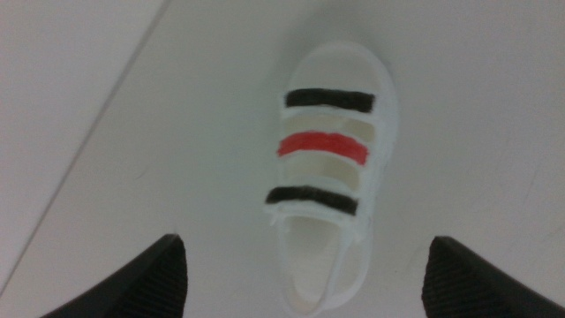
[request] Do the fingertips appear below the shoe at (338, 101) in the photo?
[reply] Yep.
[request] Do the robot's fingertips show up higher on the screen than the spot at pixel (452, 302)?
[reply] Yep.
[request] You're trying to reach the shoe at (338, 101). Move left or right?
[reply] In the photo, the shoe at (338, 101) is found to the right of the gripper.
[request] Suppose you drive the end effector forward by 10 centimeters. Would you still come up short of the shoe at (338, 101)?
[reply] nope
